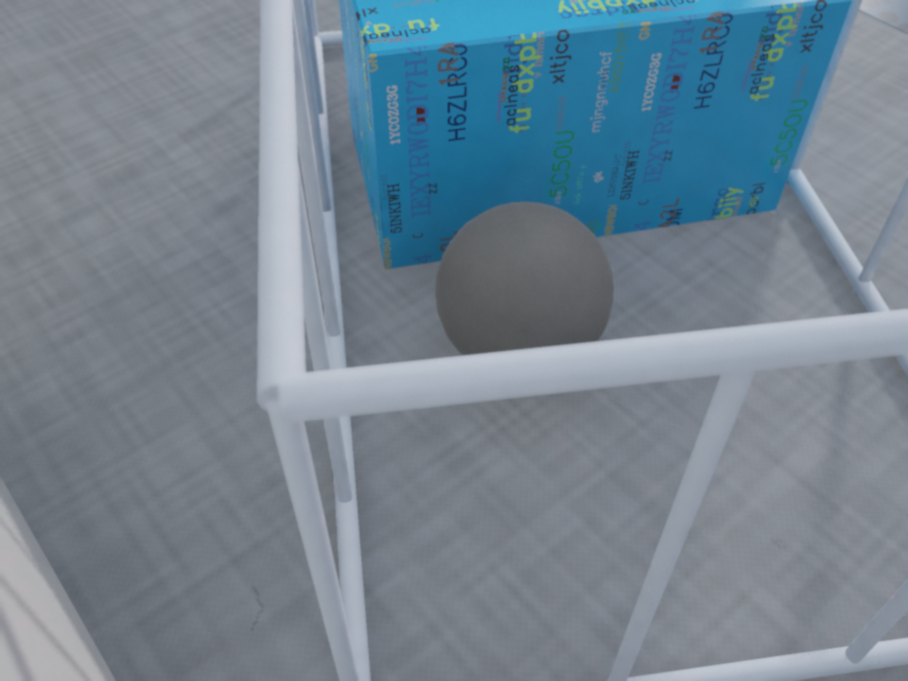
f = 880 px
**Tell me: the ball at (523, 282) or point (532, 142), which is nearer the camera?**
the ball at (523, 282)

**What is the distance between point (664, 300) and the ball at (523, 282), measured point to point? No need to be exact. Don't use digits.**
six centimetres

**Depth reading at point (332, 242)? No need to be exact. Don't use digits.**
twenty-five centimetres

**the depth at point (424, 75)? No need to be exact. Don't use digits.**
twenty centimetres

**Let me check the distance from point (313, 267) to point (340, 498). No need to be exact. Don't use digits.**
seven centimetres

